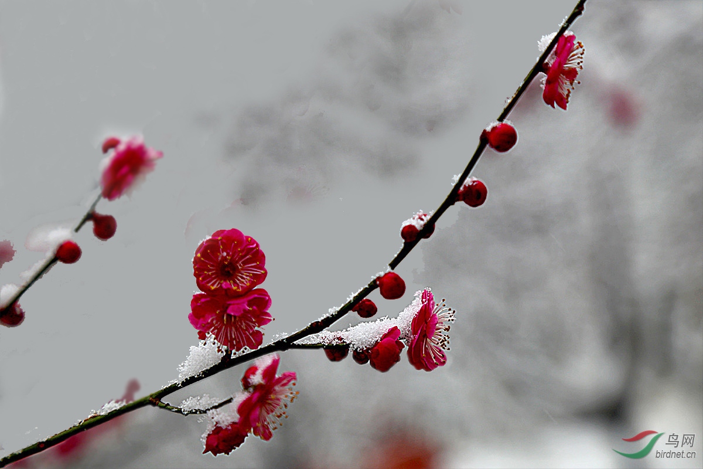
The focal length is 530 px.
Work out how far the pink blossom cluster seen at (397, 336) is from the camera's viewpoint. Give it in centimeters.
about 17.2 centimeters
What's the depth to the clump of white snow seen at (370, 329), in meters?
about 0.175 meters
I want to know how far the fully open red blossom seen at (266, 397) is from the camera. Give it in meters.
about 0.179 meters
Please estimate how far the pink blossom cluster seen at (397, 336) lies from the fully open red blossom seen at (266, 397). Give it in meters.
about 0.049 meters
